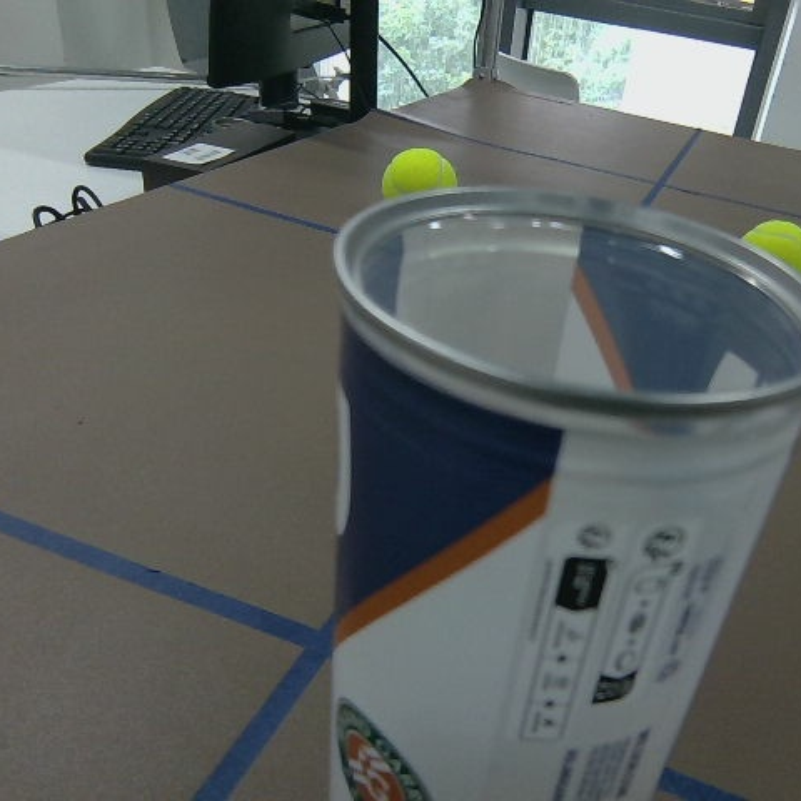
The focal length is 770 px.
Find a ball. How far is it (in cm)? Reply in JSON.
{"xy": [419, 167], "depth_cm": 70.0}
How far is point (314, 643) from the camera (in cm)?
31.2
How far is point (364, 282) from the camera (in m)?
0.12
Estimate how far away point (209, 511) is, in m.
0.37
